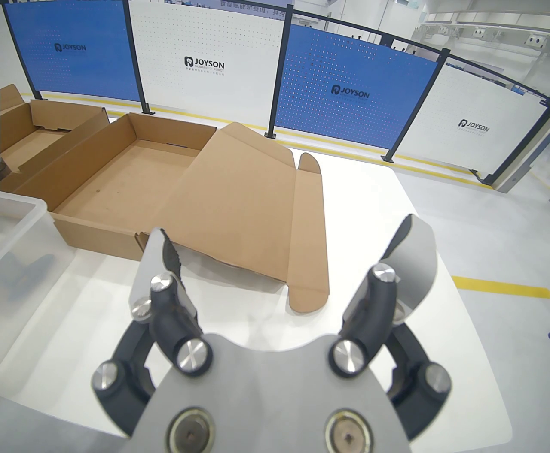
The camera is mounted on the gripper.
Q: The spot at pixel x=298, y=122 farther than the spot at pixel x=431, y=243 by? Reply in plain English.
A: I'd say 2283mm.
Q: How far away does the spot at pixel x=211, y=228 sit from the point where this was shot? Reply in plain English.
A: Its depth is about 293mm.
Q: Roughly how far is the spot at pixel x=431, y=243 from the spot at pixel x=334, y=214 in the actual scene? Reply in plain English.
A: ~347mm
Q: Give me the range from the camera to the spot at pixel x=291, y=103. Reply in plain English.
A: 2218mm, roughly.
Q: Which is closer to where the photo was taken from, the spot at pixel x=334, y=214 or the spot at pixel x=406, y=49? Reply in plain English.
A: It's the spot at pixel x=334, y=214.
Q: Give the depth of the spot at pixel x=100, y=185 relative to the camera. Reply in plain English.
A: I'd say 375mm.
